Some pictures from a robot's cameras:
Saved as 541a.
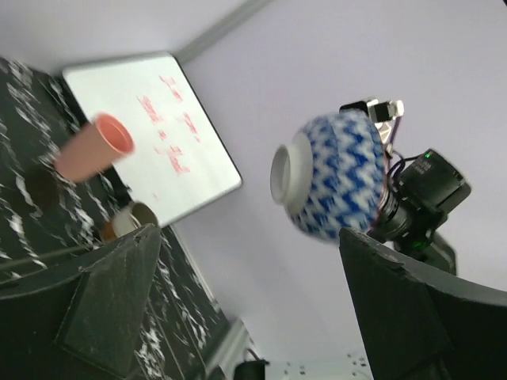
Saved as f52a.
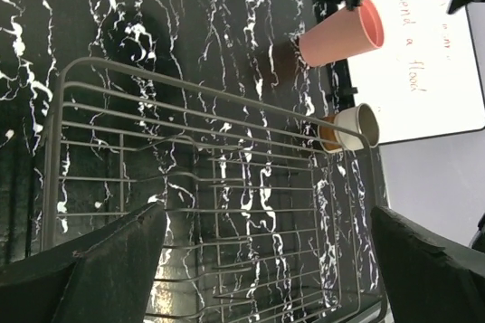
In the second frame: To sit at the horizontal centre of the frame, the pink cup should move left.
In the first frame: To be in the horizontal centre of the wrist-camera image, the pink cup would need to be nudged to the right.
